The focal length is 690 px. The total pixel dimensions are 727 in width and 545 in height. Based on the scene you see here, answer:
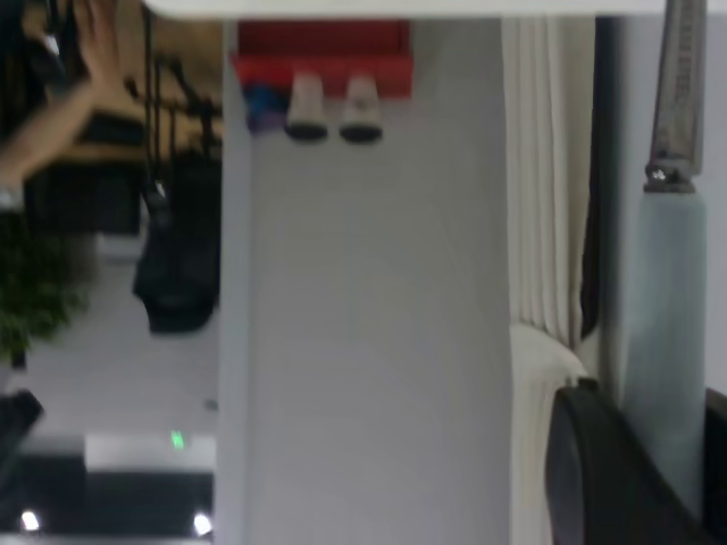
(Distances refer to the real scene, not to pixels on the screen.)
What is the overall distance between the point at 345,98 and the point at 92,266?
343.4 cm

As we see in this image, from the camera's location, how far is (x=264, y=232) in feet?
4.733

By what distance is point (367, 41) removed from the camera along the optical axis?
1.359 metres

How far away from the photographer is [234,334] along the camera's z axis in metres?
1.438

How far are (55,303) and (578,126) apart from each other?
3.945 metres

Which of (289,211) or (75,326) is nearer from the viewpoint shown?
(289,211)

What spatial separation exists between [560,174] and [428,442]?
0.637 m

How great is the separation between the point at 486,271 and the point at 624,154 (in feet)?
1.425

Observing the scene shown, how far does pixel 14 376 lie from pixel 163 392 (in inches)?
36.54

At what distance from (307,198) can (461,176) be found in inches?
12.67

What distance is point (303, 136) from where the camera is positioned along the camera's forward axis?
1.355 m

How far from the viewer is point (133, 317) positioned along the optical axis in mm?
4340

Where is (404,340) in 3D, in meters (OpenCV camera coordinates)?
(0.069, 0.122, 1.429)

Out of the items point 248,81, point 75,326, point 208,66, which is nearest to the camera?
point 248,81

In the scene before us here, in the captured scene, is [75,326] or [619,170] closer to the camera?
[619,170]

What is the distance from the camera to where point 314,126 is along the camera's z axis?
4.335 feet

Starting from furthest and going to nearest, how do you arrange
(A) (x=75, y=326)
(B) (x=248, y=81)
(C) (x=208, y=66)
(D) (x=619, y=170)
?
(A) (x=75, y=326), (C) (x=208, y=66), (B) (x=248, y=81), (D) (x=619, y=170)

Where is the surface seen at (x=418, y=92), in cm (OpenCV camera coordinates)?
(9.7, -38.8, 143.2)

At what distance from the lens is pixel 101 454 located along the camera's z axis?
4.700m

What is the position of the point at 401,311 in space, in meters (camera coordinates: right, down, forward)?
(0.062, 0.064, 1.431)

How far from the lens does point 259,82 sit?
4.627ft

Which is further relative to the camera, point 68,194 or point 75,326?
point 75,326

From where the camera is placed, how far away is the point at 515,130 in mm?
1162
